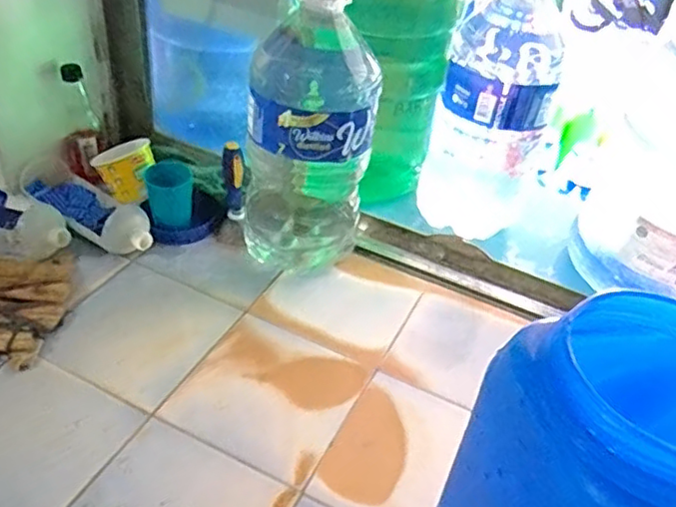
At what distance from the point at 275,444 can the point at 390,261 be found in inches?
15.90

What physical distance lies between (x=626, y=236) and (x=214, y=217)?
24.10 inches

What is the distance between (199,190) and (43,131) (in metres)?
0.250

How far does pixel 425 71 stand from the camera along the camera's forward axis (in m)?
0.944

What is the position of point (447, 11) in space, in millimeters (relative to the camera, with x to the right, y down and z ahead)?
(156, -343, 898)

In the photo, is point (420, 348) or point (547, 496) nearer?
point (547, 496)

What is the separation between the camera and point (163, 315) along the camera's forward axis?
2.823 ft

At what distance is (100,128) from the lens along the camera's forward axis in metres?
1.018

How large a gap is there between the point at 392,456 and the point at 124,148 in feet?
2.073

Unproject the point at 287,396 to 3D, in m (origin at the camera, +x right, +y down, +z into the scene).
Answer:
(-0.063, 0.177, 0.778)

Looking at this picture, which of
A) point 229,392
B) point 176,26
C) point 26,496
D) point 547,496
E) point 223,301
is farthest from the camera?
point 176,26

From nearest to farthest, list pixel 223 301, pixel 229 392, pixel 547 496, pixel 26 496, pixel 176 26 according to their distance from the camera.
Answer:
pixel 547 496, pixel 26 496, pixel 229 392, pixel 223 301, pixel 176 26

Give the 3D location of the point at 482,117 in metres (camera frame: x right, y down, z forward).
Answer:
(0.204, -0.191, 0.888)

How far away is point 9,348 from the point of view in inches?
30.62

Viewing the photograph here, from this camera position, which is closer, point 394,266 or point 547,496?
point 547,496

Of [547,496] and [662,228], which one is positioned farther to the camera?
[662,228]

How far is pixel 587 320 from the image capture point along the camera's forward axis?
0.351m

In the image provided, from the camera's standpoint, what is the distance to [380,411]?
0.764m

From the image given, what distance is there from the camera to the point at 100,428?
2.364ft

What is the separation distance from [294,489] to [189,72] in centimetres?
70.4

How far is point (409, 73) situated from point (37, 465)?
0.699 meters

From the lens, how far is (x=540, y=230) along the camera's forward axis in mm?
1054

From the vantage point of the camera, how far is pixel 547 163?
964 millimetres
